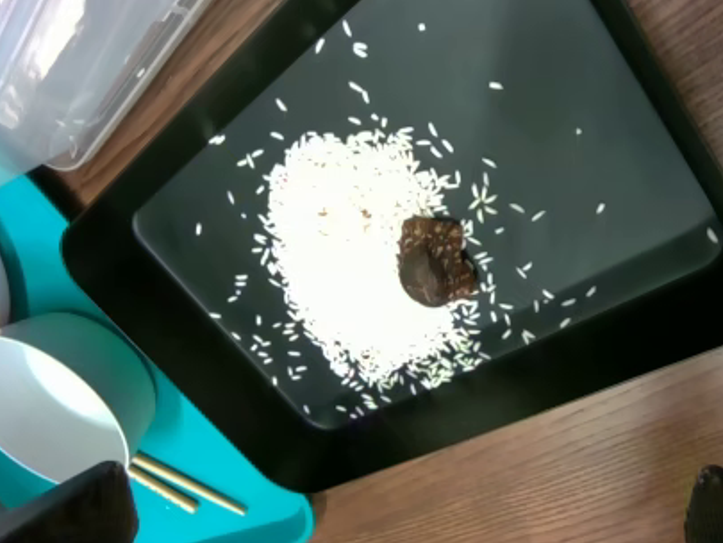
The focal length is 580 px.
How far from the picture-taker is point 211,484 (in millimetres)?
424

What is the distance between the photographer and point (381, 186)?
0.853 ft

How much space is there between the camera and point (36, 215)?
0.346 m

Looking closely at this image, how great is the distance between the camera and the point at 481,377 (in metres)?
0.290

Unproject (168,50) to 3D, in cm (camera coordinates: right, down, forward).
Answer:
(-8.4, -9.7, 26.3)

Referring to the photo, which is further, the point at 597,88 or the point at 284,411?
the point at 284,411

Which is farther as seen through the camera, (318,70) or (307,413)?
(307,413)

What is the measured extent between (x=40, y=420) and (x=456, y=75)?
1.168ft

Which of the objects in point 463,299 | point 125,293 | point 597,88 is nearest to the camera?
point 597,88

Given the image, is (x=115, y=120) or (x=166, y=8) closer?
(x=166, y=8)

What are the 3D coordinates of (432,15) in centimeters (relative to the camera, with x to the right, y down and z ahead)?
(2.7, -9.7, 21.9)

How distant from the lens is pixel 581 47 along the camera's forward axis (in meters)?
0.206

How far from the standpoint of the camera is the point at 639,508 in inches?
11.94

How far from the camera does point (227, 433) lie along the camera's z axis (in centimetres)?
32.4

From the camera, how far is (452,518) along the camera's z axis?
1.182ft

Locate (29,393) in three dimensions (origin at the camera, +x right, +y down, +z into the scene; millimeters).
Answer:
(-221, 82, 403)

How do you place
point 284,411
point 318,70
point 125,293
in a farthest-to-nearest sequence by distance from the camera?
point 284,411, point 125,293, point 318,70

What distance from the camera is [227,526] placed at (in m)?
0.445

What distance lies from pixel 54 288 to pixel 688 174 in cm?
35.7

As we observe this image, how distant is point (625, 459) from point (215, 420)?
0.726ft

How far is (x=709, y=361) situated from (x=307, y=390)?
0.697 ft

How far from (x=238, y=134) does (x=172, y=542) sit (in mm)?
369

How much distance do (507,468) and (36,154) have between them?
0.294 meters
